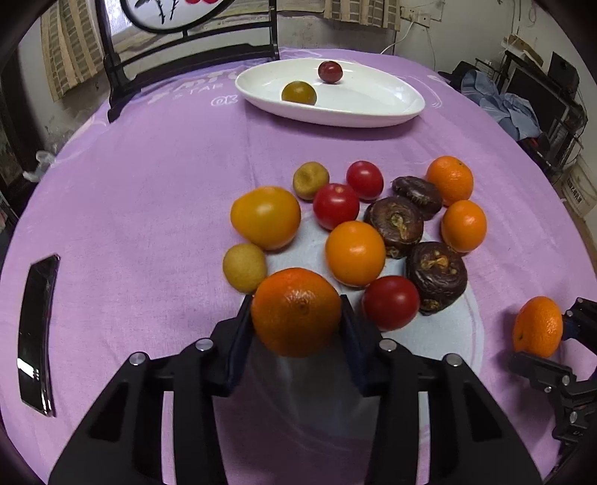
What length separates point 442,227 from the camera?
14.2 cm

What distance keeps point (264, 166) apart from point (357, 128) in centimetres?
12.0

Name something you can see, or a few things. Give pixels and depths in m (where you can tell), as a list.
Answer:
- white oval plate (373,116): 0.181 m
- dark red tomato (330,72): 0.273 m
- black phone (36,336)
- tangerine (297,312): 0.092 m

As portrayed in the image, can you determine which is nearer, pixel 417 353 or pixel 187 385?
pixel 187 385

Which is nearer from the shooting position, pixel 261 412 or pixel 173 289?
pixel 261 412

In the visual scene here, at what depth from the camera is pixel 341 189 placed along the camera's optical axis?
0.445 ft

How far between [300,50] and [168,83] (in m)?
0.32

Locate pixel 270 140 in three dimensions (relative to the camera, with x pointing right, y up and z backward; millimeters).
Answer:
(-24, 103, -206)

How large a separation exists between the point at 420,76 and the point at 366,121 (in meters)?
0.37

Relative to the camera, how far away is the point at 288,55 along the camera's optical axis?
0.40m

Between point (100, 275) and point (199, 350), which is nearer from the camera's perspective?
point (199, 350)

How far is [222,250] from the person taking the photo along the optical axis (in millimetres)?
144

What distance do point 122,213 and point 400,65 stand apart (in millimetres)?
626

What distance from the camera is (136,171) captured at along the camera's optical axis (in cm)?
18.9

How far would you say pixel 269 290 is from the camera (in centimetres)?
9.8

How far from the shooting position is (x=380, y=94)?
10.89 inches

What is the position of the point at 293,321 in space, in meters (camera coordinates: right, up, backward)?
(-0.001, -0.031, -0.091)

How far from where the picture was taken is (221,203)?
0.16 m
